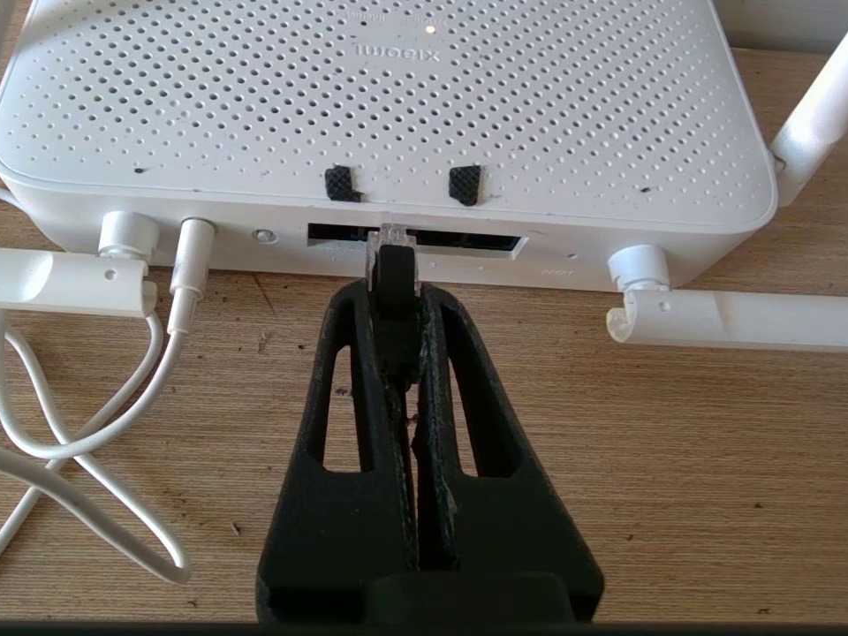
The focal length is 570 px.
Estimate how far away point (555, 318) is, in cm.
16.3
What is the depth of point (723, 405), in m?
0.155
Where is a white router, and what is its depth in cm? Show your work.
Pixel: (530, 129)
Opposite edges: (0, 176), (810, 176)
Size in pixels = 810 - 0 = 810 px
Real size ≈ 21.3 cm
Distance = focal length × real size / size in pixels = 570 × 21.3 / 810 = 15.0 cm
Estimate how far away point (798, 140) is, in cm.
15.6
